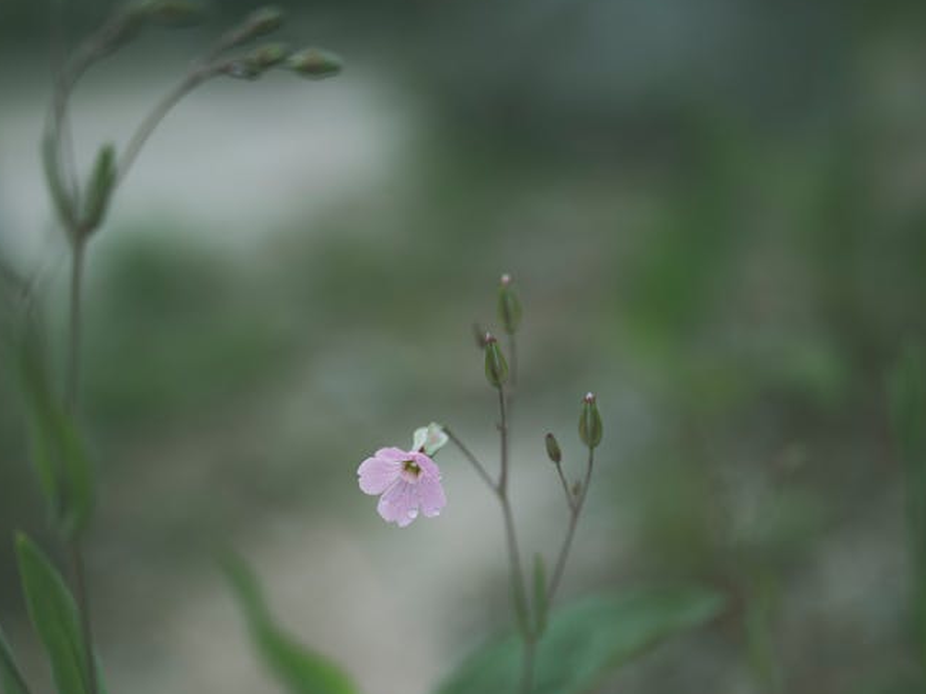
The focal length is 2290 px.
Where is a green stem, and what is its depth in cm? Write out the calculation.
Position in the image: (570, 528)
Endpoints: (547, 616), (591, 451)
Size in pixels = sqrt((591 - 547)^2 + (616 - 451)^2) = 171 px
True size ≈ 2.8 cm
Distance = focal length * true size / size in pixels = 2290 * 2.8 / 171 = 37.5 cm
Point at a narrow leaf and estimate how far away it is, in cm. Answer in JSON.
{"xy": [554, 667], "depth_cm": 41.1}
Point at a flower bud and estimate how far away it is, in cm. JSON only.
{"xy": [150, 15], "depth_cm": 34.2}
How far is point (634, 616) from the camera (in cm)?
41.2
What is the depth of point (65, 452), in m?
0.33
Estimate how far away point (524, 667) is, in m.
0.42
